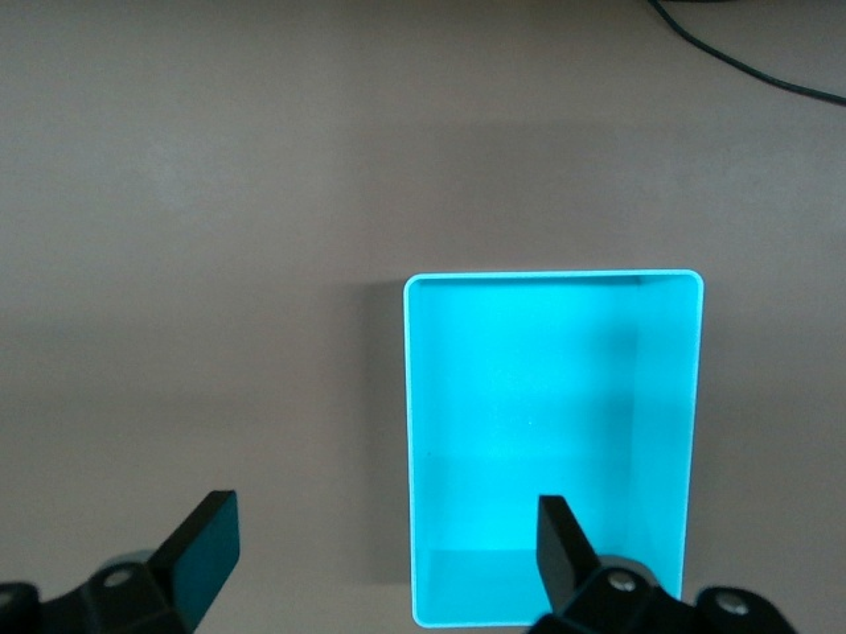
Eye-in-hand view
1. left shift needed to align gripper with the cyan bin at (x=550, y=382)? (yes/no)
No
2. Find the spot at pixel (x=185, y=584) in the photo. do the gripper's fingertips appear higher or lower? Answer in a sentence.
In the photo, the gripper's fingertips appear higher than the spot at pixel (x=185, y=584).
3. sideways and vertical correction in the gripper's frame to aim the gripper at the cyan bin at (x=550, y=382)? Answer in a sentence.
The sideways and vertical offset from the gripper's axis to the cyan bin at (x=550, y=382) is 14.1 centimeters to the right and 4.7 centimeters down.
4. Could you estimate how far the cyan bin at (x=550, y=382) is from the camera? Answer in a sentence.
The cyan bin at (x=550, y=382) sits about 52.3 centimeters away.
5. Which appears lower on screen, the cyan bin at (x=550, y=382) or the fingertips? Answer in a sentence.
In the picture, the fingertips appear lower than the cyan bin at (x=550, y=382).
